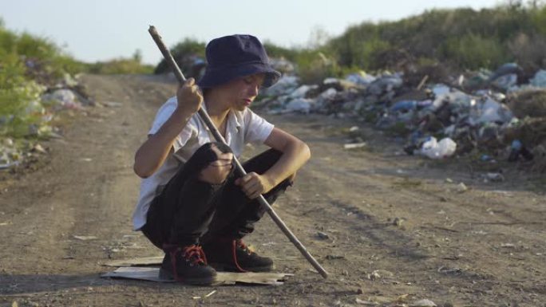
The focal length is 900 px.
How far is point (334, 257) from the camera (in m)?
4.789
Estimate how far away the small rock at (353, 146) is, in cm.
1204.7
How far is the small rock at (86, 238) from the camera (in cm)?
555.9
